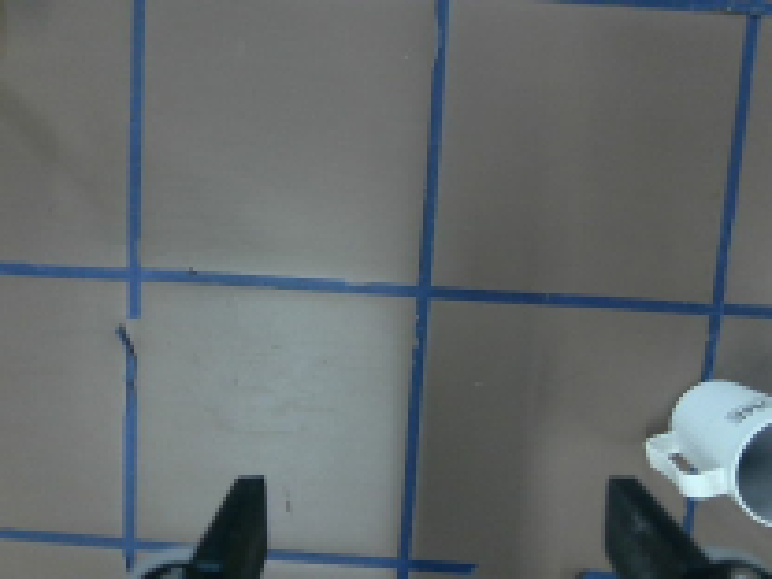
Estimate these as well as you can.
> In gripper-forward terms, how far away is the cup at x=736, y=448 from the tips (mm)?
209 mm.
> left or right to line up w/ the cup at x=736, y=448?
Right.
